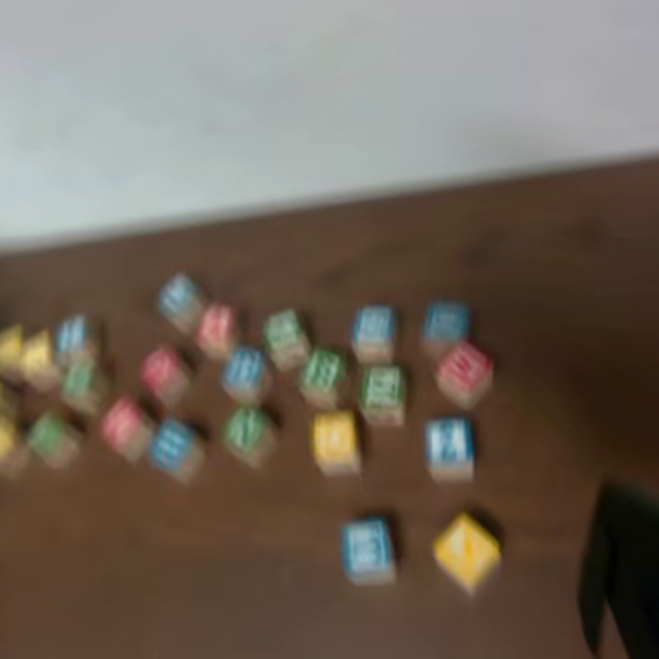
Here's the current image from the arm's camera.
the red-bordered cube near <465, 367> breadth (cm)	4.3
gripper opening for the blue cube near <449, 431> (cm)	3.1
the blue cube near <449, 431> max extent (cm)	4.5
